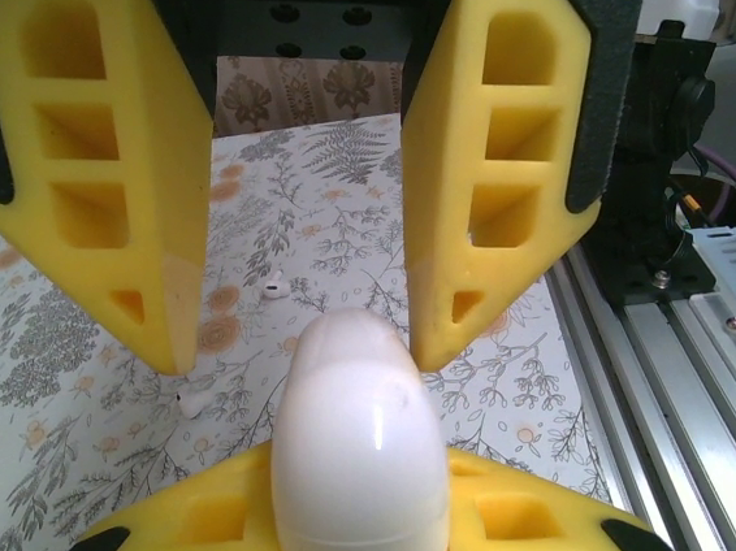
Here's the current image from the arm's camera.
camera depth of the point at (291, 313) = 399 mm
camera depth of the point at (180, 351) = 85 mm
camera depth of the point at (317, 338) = 76 mm
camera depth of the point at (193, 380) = 364 mm
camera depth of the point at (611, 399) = 309 mm
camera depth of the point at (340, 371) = 65 mm
